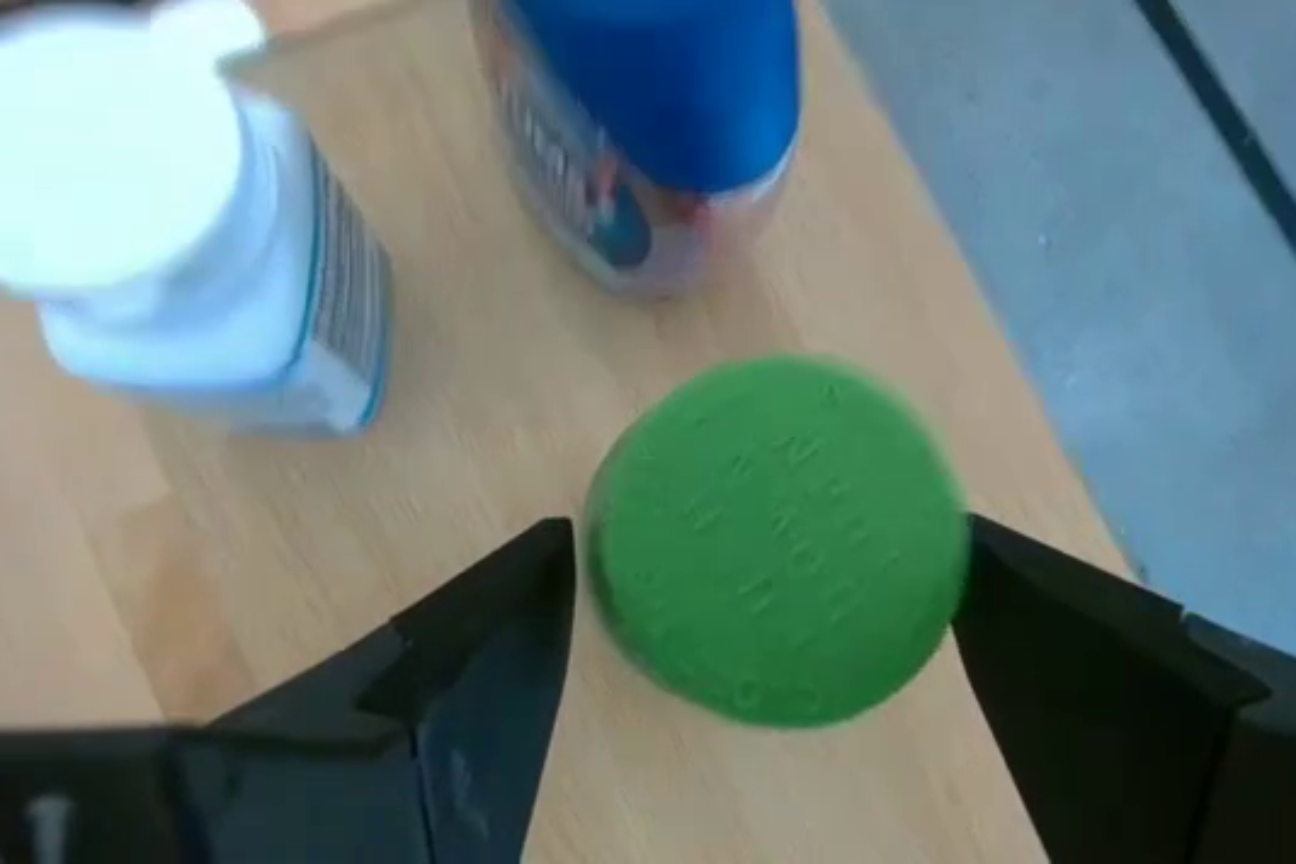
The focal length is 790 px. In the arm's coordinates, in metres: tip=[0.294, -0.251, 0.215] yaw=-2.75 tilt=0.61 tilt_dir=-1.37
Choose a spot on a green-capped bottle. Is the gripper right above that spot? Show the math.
Green-capped bottle: pixel (772, 573)
Going straight down, the gripper lands at: (766, 556)
Gap right in the image ≈ -0.004 m
Gap up in the image ≈ -0.004 m
Image right, in the arm's axes = (cos(yaw), sin(yaw)) = (cos(-2.75), sin(-2.75)) = (-0.924, -0.382)
Image up, in the arm's axes = (-sin(yaw), cos(yaw)) = (0.382, -0.924)
Move = gap right · image right + gap up · image up = -0.004 · (-0.924, -0.382) + (-0.004) · (0.382, -0.924) = (0.002, 0.005) m
Target = tip + move = (0.294, -0.251) + (0.002, 0.005) = (0.296, -0.246) m
Length of the move = √(0.002² + 0.005²) = 0.005 m
Lined up (within 0.02 m)? 0.005 < 0.02, so yes
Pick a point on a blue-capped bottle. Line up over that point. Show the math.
Blue-capped bottle: pixel (634, 124)
Going straight down, the gripper lands at: (766, 556)
Gap right in the image ≈ -0.020 m
Gap up in the image ≈ 0.065 m
Image right, in the arm's axes = (cos(yaw), sin(yaw)) = (cos(-2.75), sin(-2.75)) = (-0.924, -0.382)
Image up, in the arm's axes = (-sin(yaw), cos(yaw)) = (0.382, -0.924)
Move = gap right · image right + gap up · image up = -0.020 · (-0.924, -0.382) + 0.065 · (0.382, -0.924) = (0.043, -0.052) m
Target = tip + move = (0.294, -0.251) + (0.043, -0.052) = (0.337, -0.303) m
Length of the move = √(0.043² + (-0.052)²) = 0.067 m
Lined up already (within 0.02 m)? 0.067 ≥ 0.02, so no
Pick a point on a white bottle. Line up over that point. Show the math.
White bottle: pixel (185, 209)
Going straight down, the gripper lands at: (766, 556)
Gap right in the image ≈ -0.077 m
Gap up in the image ≈ 0.042 m
Image right, in the arm's axes = (cos(yaw), sin(yaw)) = (cos(-2.75), sin(-2.75)) = (-0.924, -0.382)
Image up, in the arm's axes = (-sin(yaw), cos(yaw)) = (0.382, -0.924)
Move = gap right · image right + gap up · image up = -0.077 · (-0.924, -0.382) + 0.042 · (0.382, -0.924) = (0.087, -0.009) m
Target = tip + move = (0.294, -0.251) + (0.087, -0.009) = (0.381, -0.260) m
Length of the move = √(0.087² + (-0.009)²) = 0.087 m
Lined up already (within 0.02 m)? 0.087 ≥ 0.02, so no
